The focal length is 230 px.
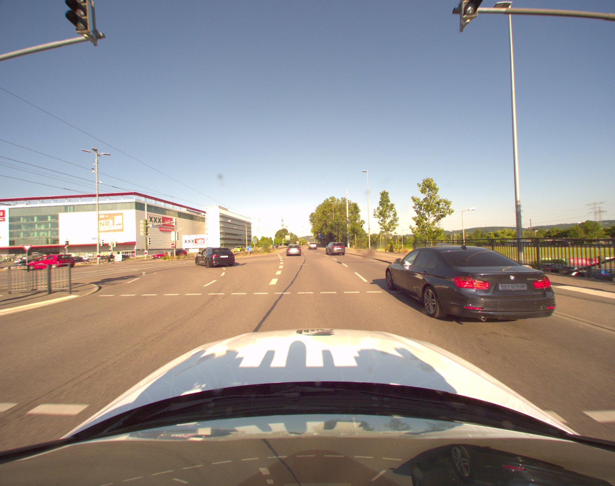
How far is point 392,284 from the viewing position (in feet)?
23.3

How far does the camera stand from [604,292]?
5.89 meters

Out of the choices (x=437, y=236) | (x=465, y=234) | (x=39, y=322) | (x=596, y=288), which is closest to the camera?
(x=39, y=322)

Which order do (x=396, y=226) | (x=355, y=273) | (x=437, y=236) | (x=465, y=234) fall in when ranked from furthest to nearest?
(x=396, y=226) > (x=465, y=234) > (x=437, y=236) > (x=355, y=273)

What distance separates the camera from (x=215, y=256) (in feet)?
50.1

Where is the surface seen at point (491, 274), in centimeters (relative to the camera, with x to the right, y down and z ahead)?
(275, 49, 353)

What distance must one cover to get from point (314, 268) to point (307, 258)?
9600mm

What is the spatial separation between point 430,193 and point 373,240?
17.1 m

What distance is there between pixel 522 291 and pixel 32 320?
9526mm

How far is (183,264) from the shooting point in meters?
20.0

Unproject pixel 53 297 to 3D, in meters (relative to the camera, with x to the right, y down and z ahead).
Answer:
(-8.20, 1.74, 7.31)

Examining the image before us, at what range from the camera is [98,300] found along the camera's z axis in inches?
272

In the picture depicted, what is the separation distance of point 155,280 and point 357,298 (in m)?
9.53

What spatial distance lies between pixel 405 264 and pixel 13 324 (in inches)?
353

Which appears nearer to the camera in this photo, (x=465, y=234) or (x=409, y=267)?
(x=409, y=267)

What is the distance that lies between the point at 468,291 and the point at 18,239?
45.4m

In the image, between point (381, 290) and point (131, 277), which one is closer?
point (381, 290)

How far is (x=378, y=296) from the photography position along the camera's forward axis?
637cm

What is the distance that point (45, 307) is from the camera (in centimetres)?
622

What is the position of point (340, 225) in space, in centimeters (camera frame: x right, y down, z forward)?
(751, -424, 5963)

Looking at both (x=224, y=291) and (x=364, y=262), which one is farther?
(x=364, y=262)

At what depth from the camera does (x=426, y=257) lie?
17.3 feet

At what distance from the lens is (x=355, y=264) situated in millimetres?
16086
